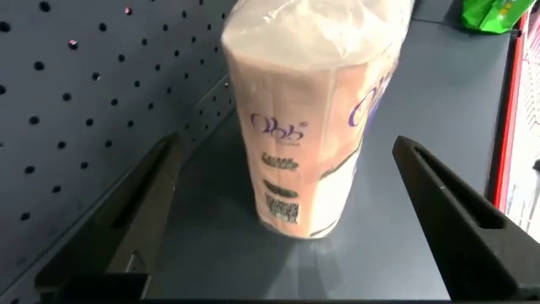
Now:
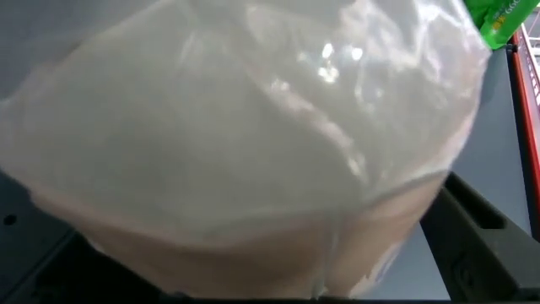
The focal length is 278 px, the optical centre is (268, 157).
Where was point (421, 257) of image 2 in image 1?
[400, 179]
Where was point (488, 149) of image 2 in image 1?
[469, 111]
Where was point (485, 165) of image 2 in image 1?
[463, 123]
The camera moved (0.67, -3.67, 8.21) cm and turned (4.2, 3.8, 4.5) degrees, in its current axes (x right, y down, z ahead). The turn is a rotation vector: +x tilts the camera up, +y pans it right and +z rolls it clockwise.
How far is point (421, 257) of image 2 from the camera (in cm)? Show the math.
In image 1: (400, 179)
Lens distortion: small
Without the rotation = (400, 179) rotated by (-4.2, -3.8, -4.5) degrees = (381, 189)
Shift in y = 189 − 257 = -68 px
Pixels from centre = 189 − 157 = 32 px
Depth = (focal length × move down − pixels from centre × move ahead) / shift = (278 × (-3.67) − 32 × 8.21) / (-68) = (-1020.26 − 262.72) / (-68) = -1282.98 / (-68) = 18.9 cm
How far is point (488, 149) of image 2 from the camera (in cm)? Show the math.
In image 1: (469, 111)
Lens distortion: small
Without the rotation = (469, 111) rotated by (-4.2, -3.8, -4.5) degrees = (437, 119)
Shift in x = 437 − 488 = -51 px
Pixels from centre = 437 − 268 = 169 px
Depth = (focal length × move right − pixels from centre × move ahead) / shift = (278 × 0.67 − 169 × 8.21) / (-51) = (186.26 − 1387.49) / (-51) = -1201.23 / (-51) = 23.6 cm
